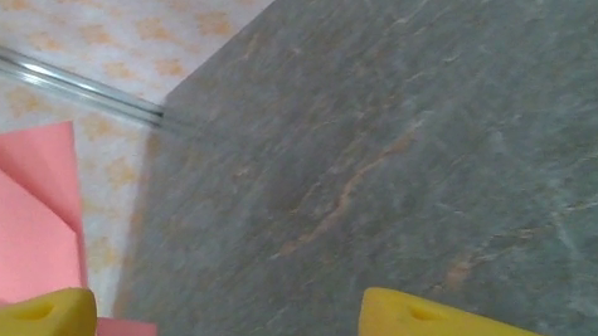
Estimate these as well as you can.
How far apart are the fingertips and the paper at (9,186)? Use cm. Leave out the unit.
18.4
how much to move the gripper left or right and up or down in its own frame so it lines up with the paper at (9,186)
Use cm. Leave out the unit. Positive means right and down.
(-10.8, 6.0)
